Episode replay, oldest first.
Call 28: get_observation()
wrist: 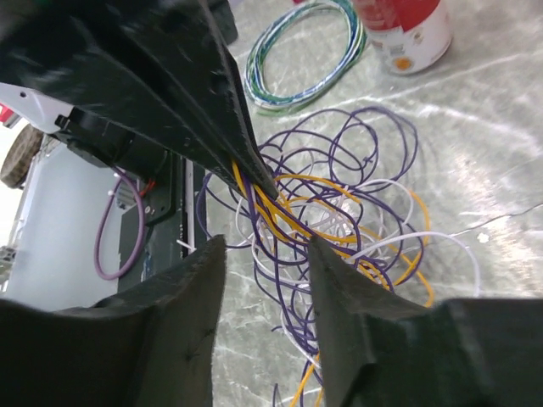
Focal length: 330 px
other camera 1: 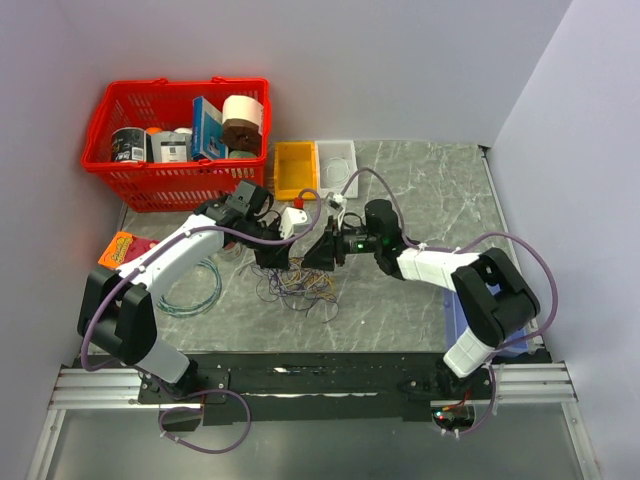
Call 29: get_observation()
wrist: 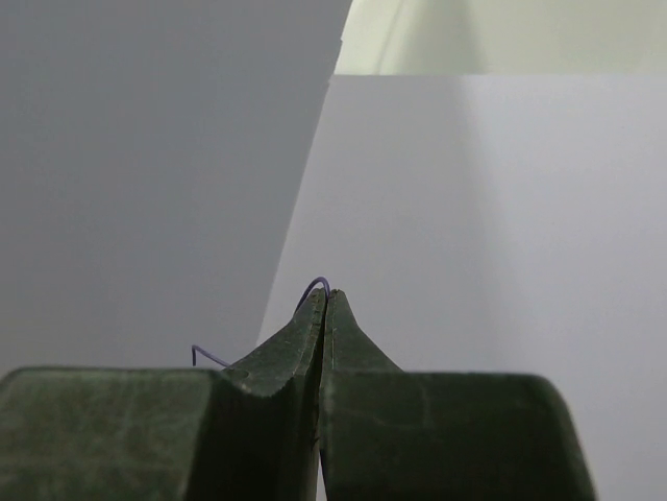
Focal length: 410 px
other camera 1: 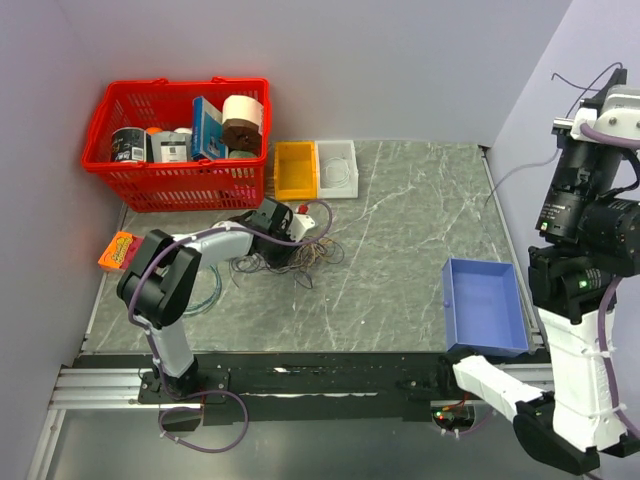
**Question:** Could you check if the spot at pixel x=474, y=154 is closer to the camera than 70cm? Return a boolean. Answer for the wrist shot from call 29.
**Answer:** True

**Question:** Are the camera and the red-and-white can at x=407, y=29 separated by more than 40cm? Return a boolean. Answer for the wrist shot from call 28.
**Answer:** False

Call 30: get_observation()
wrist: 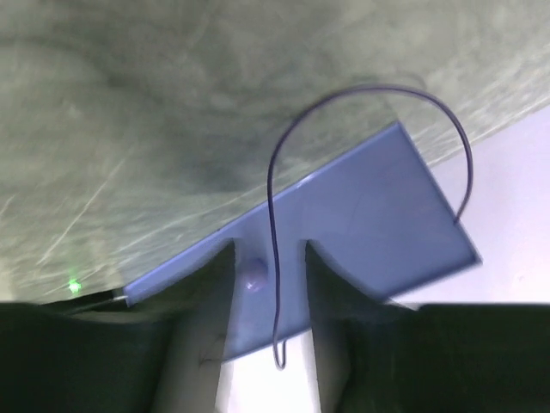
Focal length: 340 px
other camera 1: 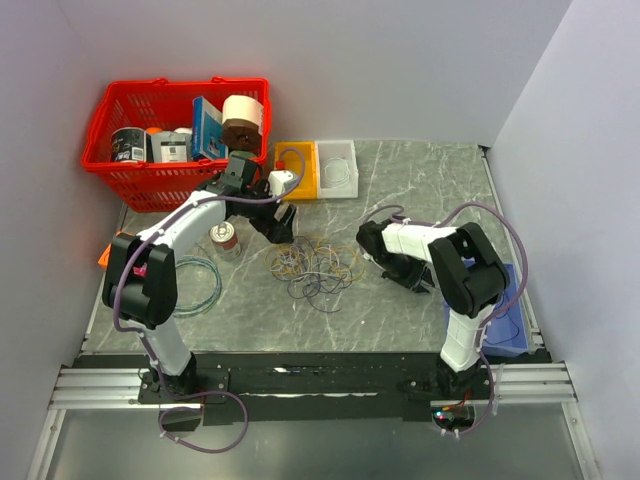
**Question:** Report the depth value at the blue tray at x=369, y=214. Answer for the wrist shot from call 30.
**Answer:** About 17.1cm.

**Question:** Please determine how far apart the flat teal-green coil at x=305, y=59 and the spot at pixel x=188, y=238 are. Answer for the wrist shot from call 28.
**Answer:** About 26.2cm.

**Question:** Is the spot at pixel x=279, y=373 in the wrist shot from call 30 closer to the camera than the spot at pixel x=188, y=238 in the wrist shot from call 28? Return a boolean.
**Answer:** False

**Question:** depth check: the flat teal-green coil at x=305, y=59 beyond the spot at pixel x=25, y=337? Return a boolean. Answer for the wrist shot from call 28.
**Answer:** True

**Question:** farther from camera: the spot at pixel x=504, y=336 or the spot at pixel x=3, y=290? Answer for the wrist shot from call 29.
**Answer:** The spot at pixel x=3, y=290.

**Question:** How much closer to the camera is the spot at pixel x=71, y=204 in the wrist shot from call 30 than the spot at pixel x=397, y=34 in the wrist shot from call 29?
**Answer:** 54.1cm.

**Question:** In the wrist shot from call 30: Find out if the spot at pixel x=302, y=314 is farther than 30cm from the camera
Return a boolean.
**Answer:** False

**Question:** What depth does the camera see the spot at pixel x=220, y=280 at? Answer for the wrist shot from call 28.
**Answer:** About 13.2cm.

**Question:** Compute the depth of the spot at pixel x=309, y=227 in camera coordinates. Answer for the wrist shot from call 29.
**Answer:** About 68.0cm.

